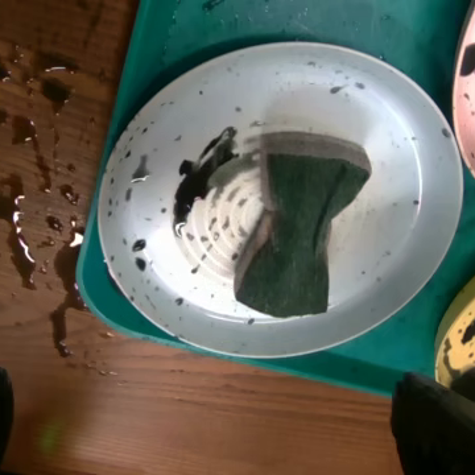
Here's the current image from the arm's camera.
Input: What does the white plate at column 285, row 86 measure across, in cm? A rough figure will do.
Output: 18 cm
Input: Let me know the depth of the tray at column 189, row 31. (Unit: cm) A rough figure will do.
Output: 19 cm
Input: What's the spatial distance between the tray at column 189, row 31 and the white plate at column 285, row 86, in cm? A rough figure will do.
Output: 5 cm
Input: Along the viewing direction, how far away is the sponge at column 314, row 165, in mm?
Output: 193 mm
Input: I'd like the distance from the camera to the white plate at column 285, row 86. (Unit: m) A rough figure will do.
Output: 0.20 m
